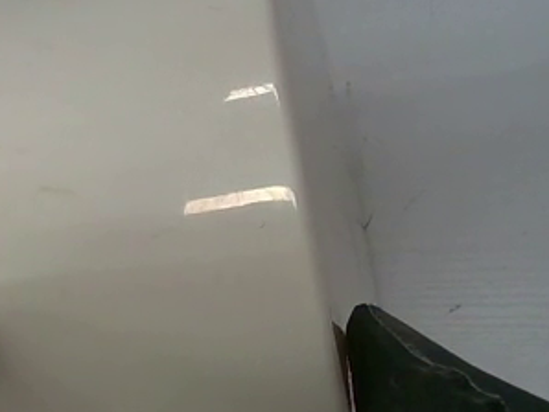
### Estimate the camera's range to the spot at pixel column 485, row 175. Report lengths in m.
I'd estimate 0.379 metres.

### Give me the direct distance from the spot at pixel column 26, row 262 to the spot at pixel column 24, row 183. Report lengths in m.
Straight line: 0.017 metres.

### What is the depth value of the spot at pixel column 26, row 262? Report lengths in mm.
Roughly 143 millimetres.

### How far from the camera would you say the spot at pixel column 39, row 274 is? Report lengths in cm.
Looks like 14.2 centimetres.

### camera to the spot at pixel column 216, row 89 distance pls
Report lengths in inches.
About 5.7 inches.

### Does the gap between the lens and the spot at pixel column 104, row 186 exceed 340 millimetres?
no

